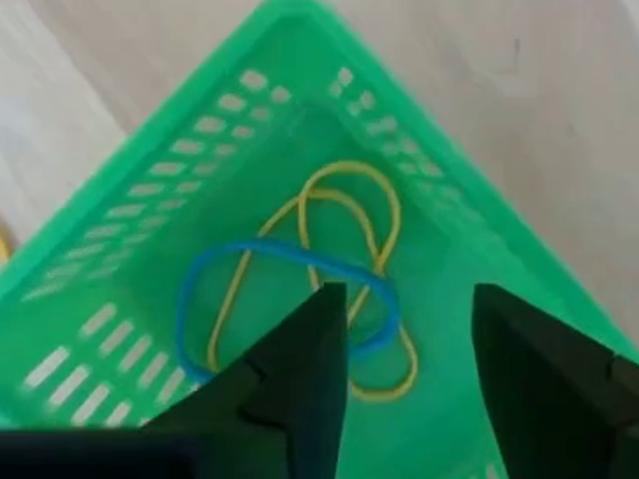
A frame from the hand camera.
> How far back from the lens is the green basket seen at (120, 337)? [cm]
About 16.5 centimetres.
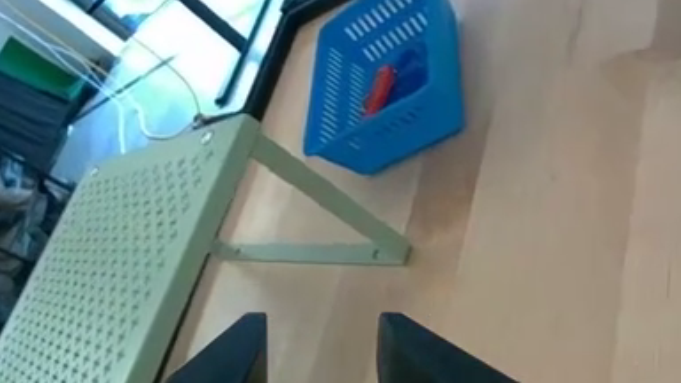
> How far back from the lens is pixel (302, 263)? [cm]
About 46.7 centimetres.
